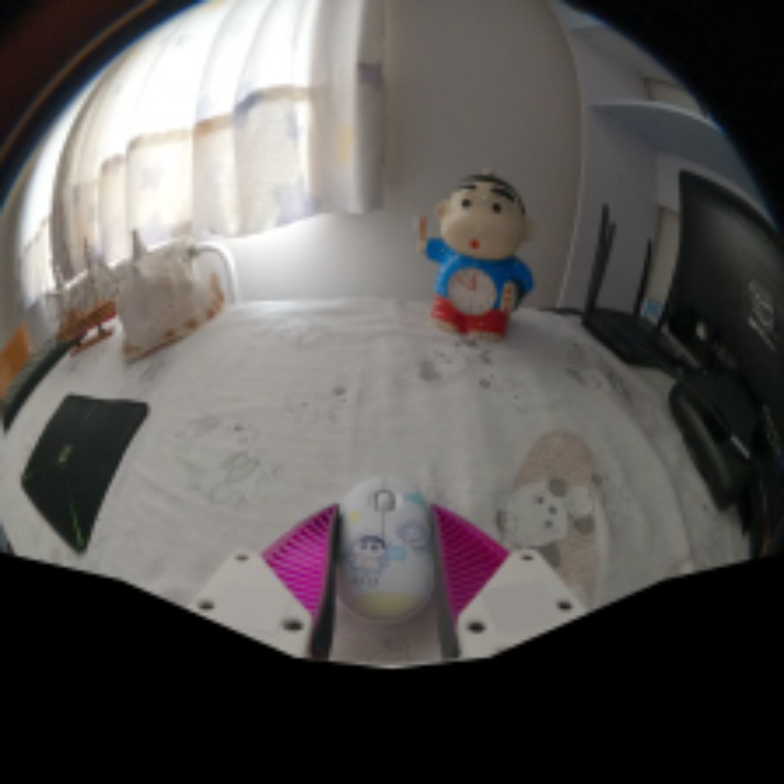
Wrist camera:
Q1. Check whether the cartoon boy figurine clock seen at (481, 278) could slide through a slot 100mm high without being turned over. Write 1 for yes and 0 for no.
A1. 0

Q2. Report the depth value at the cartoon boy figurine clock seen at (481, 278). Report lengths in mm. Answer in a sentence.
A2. Along the camera's viewing axis, the cartoon boy figurine clock seen at (481, 278) is 352mm out.

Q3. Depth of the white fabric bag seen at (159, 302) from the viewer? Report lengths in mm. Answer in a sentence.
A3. In this image, the depth of the white fabric bag seen at (159, 302) is roughly 336mm.

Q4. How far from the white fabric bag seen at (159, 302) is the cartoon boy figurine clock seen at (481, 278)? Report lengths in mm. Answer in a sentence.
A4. The cartoon boy figurine clock seen at (481, 278) and the white fabric bag seen at (159, 302) are 453mm apart.

